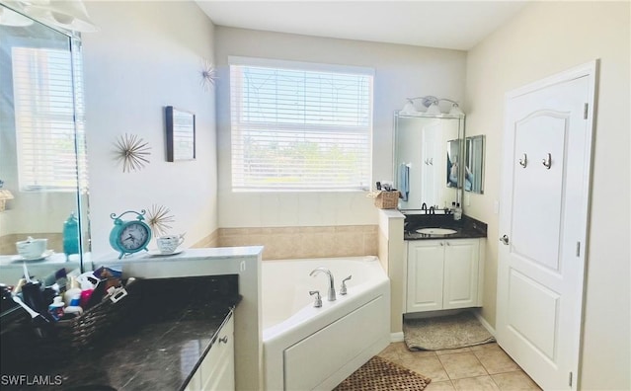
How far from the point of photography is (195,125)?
7.70ft

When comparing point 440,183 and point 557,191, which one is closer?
point 557,191

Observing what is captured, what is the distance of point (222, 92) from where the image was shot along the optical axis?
9.31 ft

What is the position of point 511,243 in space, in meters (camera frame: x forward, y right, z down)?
(2.40, 1.59, 0.39)

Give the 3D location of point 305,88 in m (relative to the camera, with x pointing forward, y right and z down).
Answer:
(2.97, -0.10, -1.08)

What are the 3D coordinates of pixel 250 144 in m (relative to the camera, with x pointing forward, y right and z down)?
(2.94, -0.65, -0.51)

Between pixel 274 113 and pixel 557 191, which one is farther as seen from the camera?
pixel 274 113

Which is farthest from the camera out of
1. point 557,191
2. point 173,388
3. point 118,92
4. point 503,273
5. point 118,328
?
point 503,273

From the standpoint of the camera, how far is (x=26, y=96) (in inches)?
40.8

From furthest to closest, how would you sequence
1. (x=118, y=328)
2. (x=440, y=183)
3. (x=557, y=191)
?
(x=440, y=183) > (x=557, y=191) > (x=118, y=328)

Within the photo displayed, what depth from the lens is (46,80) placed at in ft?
3.71

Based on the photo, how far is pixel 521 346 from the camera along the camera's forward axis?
2268mm

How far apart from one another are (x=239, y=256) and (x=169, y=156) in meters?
0.96

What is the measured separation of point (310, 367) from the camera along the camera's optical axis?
192cm

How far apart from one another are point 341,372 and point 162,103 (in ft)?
7.34

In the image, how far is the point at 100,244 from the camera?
1.43m

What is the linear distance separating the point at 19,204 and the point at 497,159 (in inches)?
122

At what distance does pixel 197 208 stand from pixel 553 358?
2793 millimetres

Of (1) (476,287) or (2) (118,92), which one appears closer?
(2) (118,92)

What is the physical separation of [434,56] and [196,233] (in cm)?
294

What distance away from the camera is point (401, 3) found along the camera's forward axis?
227 cm

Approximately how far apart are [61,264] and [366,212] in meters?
2.49

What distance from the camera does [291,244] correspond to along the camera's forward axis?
305 cm
